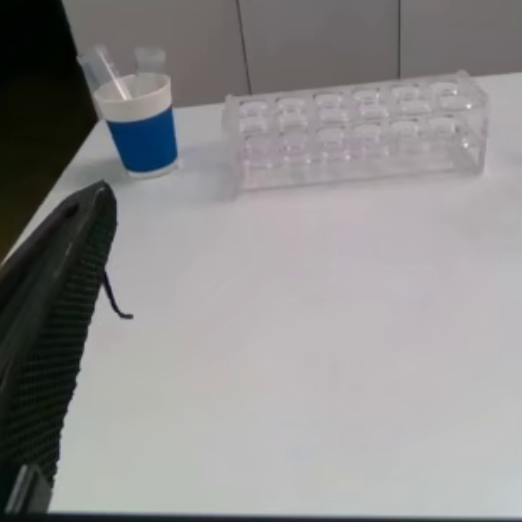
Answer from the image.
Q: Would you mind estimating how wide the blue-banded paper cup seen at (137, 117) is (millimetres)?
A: About 64 millimetres across.
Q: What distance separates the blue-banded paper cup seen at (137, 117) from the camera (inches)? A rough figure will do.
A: Maybe 21 inches.
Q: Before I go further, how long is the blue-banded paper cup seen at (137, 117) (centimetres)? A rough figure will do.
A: About 11 centimetres, I think.
